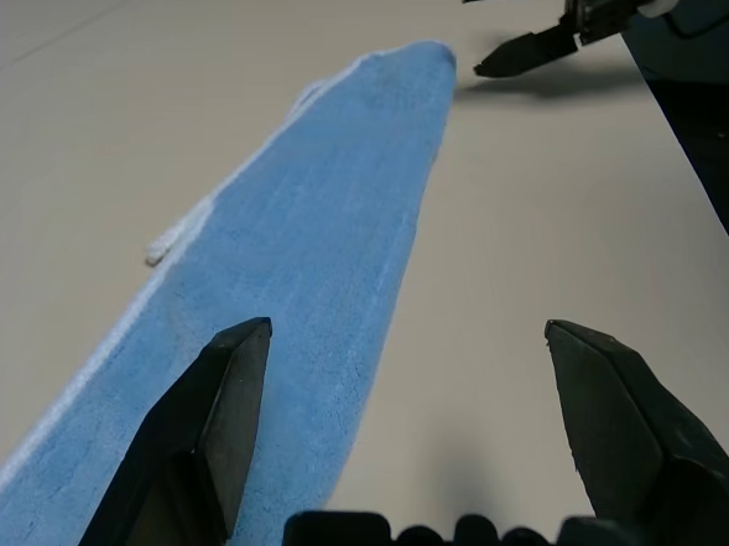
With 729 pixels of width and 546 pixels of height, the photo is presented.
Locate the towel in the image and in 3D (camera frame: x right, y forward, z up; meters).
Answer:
(327, 234), at (-0.019, 0.253, 0.019)

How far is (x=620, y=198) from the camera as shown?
28.5cm

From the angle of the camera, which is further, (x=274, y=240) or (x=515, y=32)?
(x=515, y=32)

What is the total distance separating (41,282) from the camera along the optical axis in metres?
0.238

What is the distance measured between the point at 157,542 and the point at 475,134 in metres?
0.325

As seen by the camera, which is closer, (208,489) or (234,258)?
(208,489)

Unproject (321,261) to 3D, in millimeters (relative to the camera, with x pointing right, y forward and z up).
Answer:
(-21, 239, 5)

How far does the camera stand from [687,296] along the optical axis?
227 mm

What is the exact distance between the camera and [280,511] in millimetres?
157

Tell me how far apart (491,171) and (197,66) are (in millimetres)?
294

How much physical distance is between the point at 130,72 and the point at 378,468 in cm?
42.0

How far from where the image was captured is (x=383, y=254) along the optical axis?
0.245m

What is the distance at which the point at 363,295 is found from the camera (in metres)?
0.225

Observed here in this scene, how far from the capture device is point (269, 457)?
169 mm

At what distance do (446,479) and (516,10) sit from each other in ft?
1.770

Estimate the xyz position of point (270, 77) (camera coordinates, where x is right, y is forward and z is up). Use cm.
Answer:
(-8.0, 42.0, 16.7)

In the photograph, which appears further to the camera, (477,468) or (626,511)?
(477,468)

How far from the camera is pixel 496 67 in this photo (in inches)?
15.04
